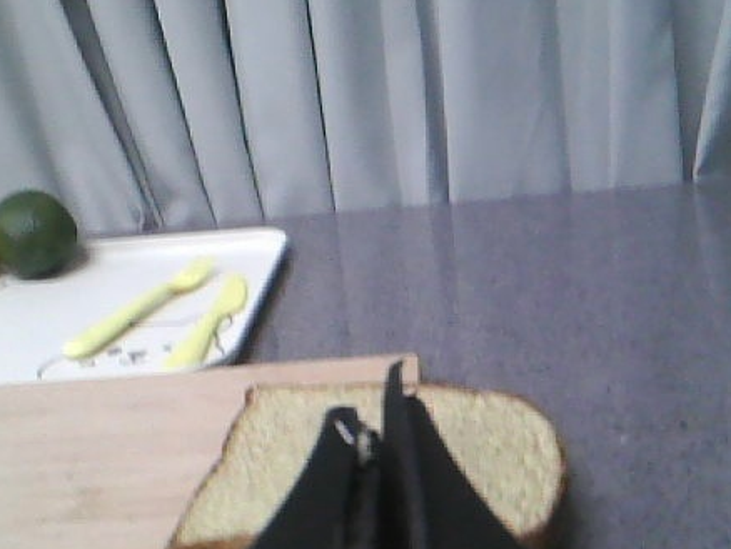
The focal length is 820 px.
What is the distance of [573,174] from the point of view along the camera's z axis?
770 mm

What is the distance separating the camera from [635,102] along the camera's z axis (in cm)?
73.0

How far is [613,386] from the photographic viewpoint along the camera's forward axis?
430 mm

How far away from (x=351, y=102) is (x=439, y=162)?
0.341ft

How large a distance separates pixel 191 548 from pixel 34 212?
17.82 inches

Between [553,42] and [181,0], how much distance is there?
0.335 m

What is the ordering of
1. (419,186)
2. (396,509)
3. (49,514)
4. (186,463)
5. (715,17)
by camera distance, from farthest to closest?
(419,186), (715,17), (186,463), (49,514), (396,509)

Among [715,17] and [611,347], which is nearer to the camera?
[611,347]

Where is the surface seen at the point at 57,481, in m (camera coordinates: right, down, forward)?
(-0.137, 0.092, 0.371)

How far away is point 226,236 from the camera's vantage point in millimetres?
715

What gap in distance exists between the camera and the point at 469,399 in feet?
1.189

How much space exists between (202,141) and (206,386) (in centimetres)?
39.8

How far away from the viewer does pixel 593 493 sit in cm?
34.8

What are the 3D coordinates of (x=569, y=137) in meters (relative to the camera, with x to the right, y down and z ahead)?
(0.189, -0.127, 0.758)

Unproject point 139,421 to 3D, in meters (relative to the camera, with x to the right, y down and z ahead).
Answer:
(-0.113, 0.073, 0.414)

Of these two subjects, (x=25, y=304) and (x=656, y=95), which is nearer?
(x=25, y=304)

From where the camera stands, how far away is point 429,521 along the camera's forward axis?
0.270 ft

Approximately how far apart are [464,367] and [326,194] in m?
0.372

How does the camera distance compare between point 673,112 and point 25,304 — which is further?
point 673,112

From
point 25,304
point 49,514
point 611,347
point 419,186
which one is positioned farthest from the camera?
point 419,186

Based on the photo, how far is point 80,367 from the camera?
51.3 centimetres

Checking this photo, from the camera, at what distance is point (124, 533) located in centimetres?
33.2

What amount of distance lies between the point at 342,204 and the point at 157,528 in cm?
50.1
